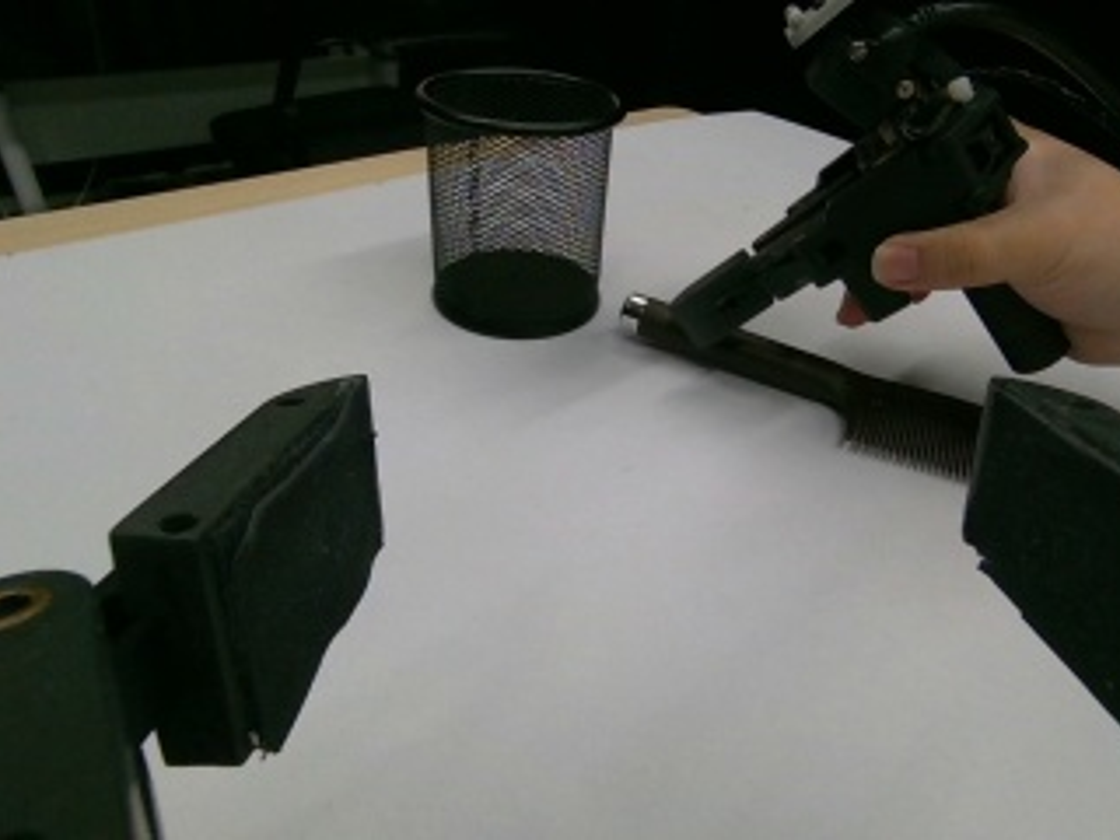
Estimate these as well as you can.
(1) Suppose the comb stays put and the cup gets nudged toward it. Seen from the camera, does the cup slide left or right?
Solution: right
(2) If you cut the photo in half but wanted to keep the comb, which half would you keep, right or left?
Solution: right
